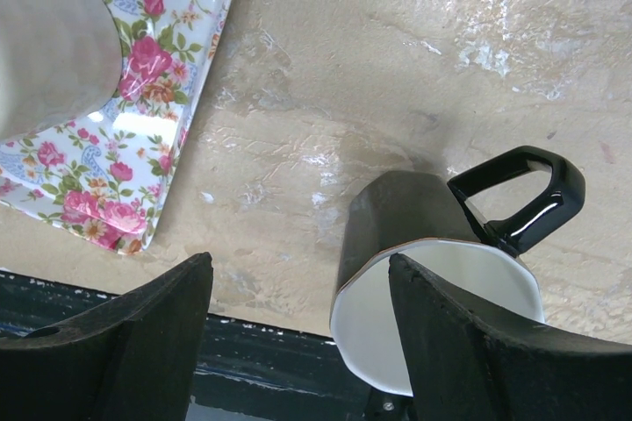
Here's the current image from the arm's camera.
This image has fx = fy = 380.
Is the claim 'the mug near (412, 218) is not on the left side of the photo' correct?
=> yes
Would a small pan to the right move the floral tray near (85, 174) closer to the edge of the picture?
=> yes
If the robot turns its camera a little to the right, does the floral tray near (85, 174) move toward the middle of the view?
=> no
